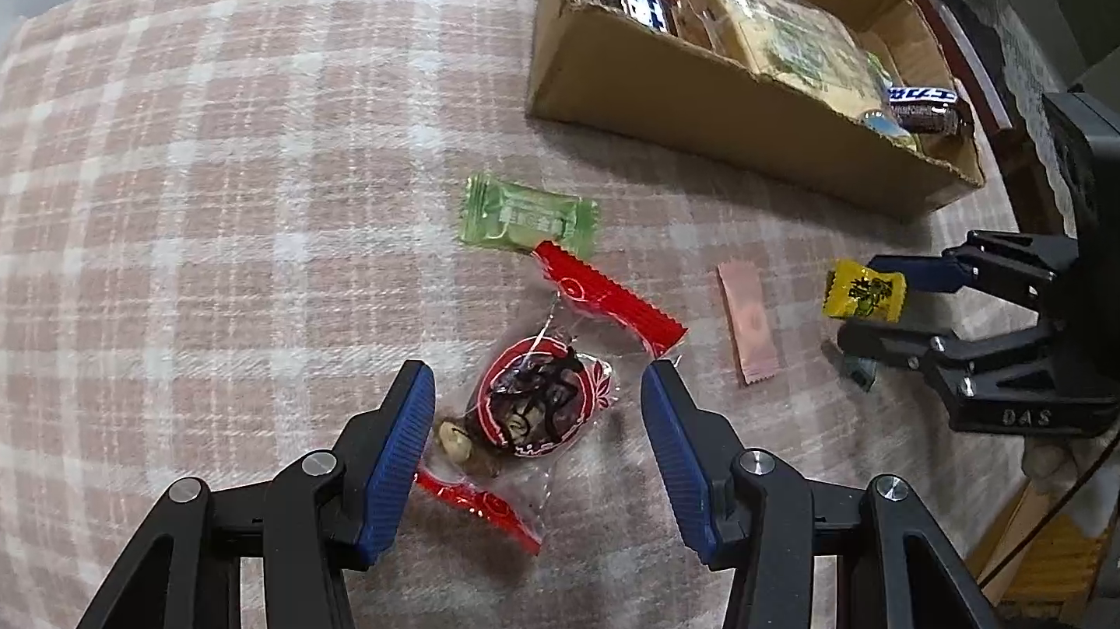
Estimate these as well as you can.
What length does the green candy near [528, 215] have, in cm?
5.0 centimeters
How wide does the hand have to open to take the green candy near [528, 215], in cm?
2.4 centimeters
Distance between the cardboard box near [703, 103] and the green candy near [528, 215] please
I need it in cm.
7.4 centimeters
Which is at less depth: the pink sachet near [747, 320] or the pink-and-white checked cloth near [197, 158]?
The pink-and-white checked cloth
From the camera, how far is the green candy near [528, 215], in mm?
166 millimeters
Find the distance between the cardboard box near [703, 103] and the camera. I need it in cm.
15.8 centimeters
